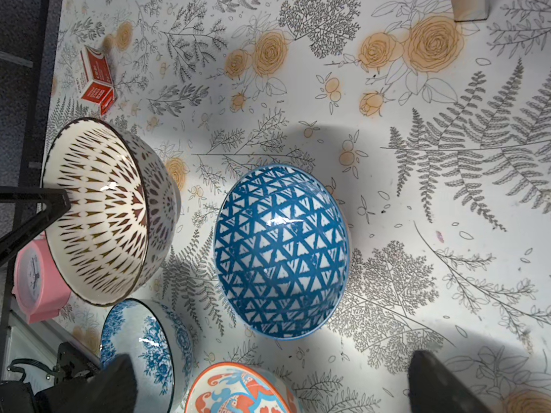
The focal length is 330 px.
Query: If the camera panned right, would the white lattice bowl near (111,238)'s distance from the centre of the view grow?
Options: yes | no
Result: yes
Query: If I flick the white lattice bowl near (111,238) sideways toward whichever left-or-right border of the image is closest, does it go left or right?
Options: right | left
Result: left
